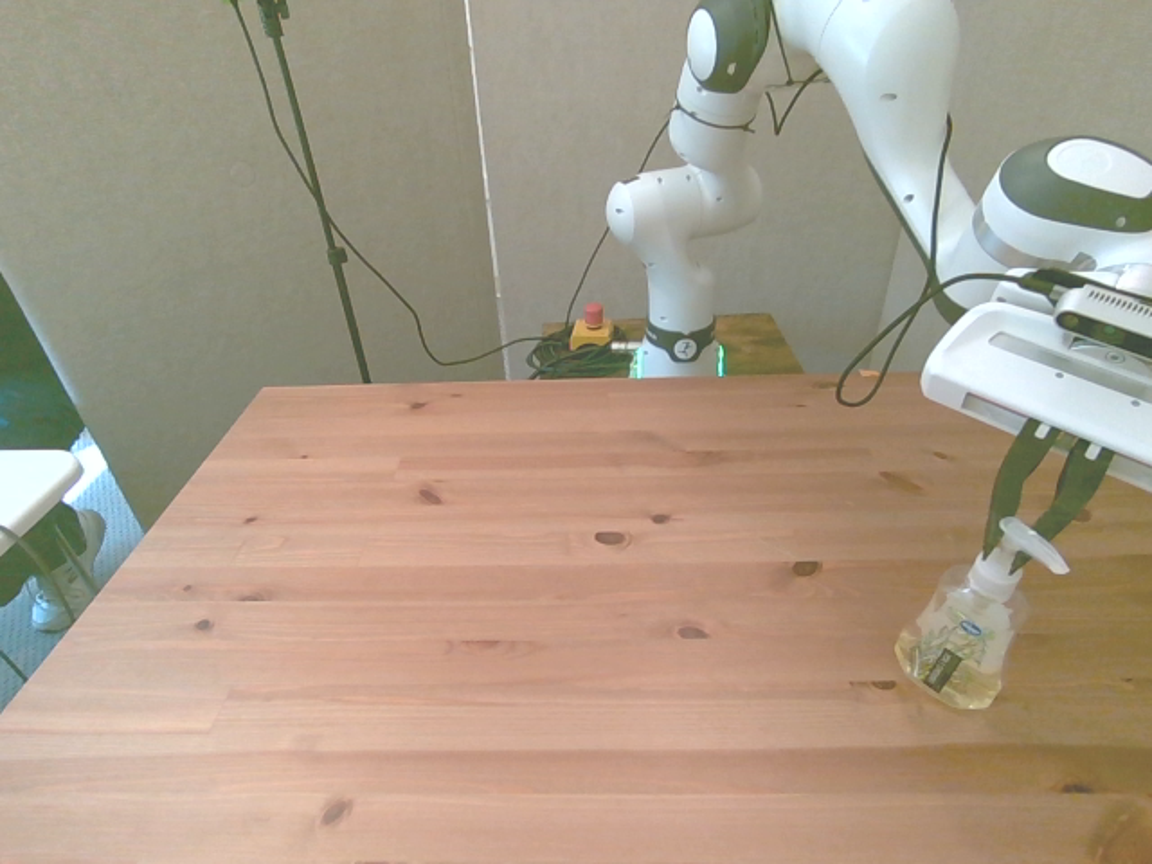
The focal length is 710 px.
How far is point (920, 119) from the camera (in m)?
0.642
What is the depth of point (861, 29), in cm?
61.9
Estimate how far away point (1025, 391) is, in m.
0.472
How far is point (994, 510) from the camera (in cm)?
44.3
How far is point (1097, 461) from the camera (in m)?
0.443
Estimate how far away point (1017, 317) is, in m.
0.494
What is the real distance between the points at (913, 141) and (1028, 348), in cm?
26.5
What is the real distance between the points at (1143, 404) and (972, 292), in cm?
17.1
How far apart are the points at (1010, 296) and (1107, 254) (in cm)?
7.0
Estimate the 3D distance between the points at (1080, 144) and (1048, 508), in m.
0.272
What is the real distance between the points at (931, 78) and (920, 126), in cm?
4.1
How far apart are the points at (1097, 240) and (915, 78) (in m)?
0.225
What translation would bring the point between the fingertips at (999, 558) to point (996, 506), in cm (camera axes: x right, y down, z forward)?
0.1, -3.2, 0.6
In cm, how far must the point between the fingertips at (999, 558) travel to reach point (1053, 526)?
3.6
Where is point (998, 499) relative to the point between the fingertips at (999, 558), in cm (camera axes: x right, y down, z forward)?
0.4, -3.6, 0.8
